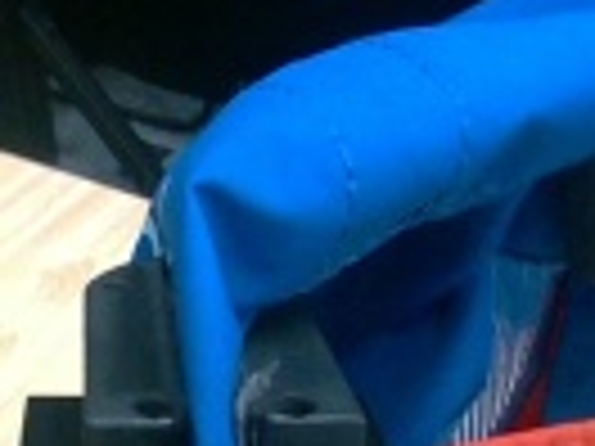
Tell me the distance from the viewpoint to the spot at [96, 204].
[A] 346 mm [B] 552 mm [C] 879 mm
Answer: [B]
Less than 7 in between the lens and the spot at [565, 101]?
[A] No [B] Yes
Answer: [B]
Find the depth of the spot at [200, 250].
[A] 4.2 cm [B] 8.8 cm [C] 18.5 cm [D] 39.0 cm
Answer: [B]
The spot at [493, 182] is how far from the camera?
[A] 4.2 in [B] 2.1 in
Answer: [A]
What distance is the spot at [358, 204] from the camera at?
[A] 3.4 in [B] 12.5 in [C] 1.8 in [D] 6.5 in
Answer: [A]
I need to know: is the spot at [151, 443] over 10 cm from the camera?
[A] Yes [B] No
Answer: [B]
